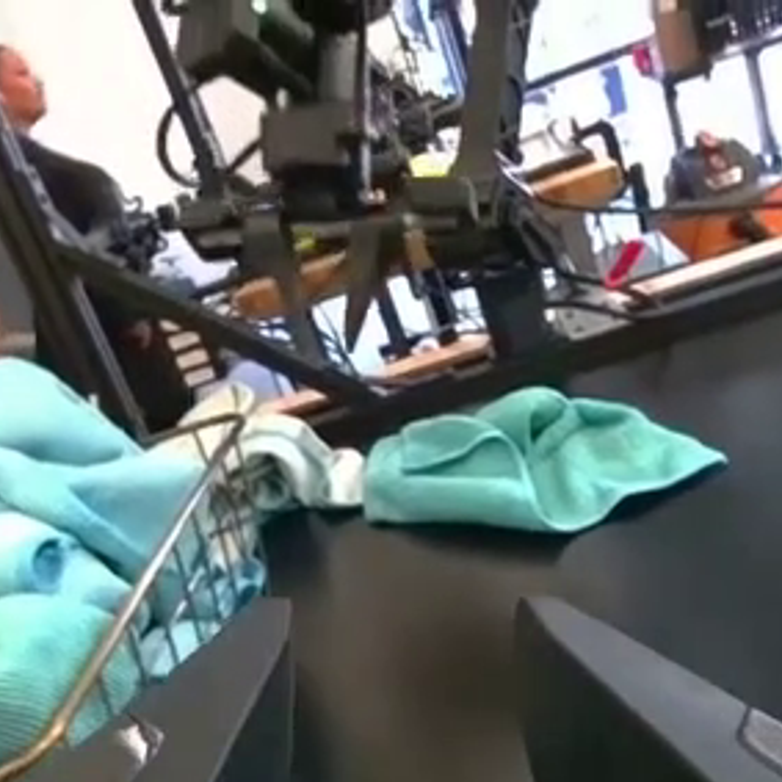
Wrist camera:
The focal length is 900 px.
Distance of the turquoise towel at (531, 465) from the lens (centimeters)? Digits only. 55
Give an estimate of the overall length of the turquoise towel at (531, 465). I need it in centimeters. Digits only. 21
